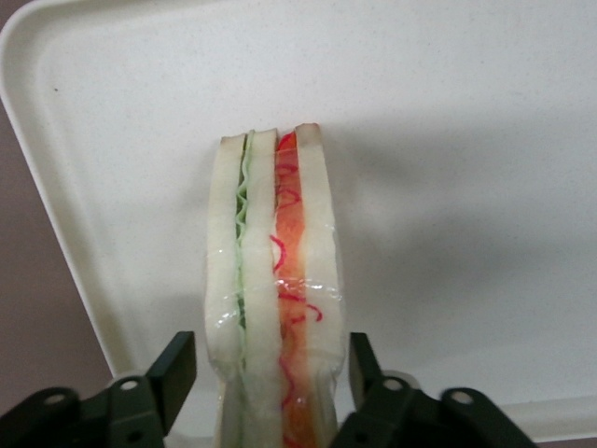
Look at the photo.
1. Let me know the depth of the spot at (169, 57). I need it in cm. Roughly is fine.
16 cm
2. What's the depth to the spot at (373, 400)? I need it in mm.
104 mm
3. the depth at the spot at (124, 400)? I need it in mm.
104 mm
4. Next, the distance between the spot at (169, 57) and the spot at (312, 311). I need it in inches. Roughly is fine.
5 in
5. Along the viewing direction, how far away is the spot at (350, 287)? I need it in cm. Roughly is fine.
20 cm
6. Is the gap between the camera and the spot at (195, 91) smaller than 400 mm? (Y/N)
Y
